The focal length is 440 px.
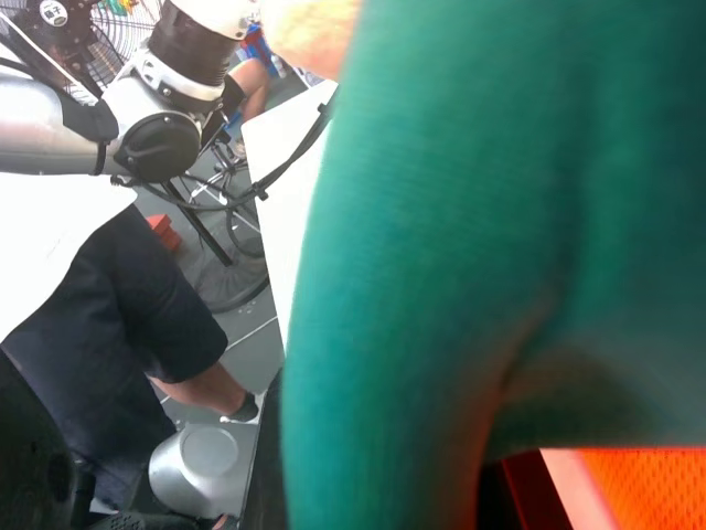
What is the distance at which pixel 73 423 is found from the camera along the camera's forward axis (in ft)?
1.934

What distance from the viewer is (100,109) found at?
0.304 m

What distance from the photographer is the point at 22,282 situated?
0.550 metres

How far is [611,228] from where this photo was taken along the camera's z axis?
0.174ft

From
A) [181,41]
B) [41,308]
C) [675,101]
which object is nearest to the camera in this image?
[675,101]

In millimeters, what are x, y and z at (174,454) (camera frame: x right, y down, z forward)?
(-152, 167, 379)

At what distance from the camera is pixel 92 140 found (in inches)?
11.82

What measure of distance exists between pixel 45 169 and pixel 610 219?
0.350 m

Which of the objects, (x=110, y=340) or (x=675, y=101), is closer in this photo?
(x=675, y=101)

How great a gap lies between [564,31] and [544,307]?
1.32 inches

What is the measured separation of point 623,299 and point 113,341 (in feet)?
2.354

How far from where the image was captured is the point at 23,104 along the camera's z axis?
278 mm

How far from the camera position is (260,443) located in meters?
0.060

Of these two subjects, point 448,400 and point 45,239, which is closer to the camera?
point 448,400

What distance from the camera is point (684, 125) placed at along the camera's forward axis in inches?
1.96

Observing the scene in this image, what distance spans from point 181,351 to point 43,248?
0.302m

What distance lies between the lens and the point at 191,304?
796 mm

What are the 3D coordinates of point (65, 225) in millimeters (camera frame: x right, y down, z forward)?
(-385, -53, 589)

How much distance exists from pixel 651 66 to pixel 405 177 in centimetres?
3.1

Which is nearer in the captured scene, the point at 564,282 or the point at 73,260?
the point at 564,282

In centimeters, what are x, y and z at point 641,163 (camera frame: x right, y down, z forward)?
(3.5, -1.2, 5.1)

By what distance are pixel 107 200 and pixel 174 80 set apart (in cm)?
39.7

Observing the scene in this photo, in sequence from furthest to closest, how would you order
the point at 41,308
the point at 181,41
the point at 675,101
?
the point at 41,308
the point at 181,41
the point at 675,101
